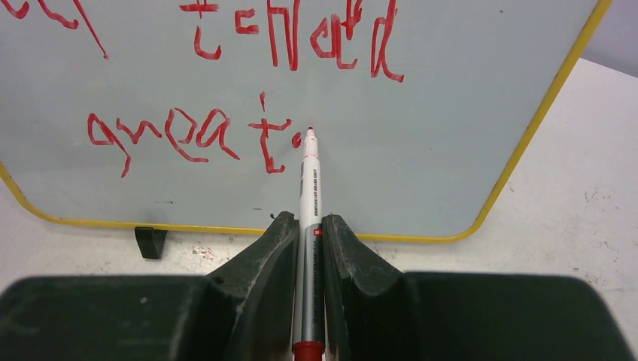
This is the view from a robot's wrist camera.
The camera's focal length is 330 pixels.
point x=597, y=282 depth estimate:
11.0in.
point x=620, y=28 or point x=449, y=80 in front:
Point x=449, y=80.
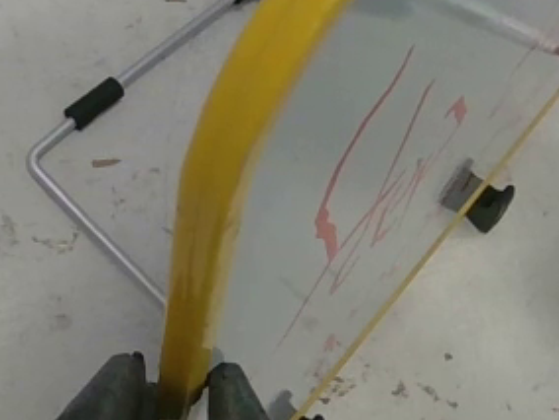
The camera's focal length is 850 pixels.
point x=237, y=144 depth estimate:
3.2in.
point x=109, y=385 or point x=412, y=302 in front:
Point x=109, y=385.
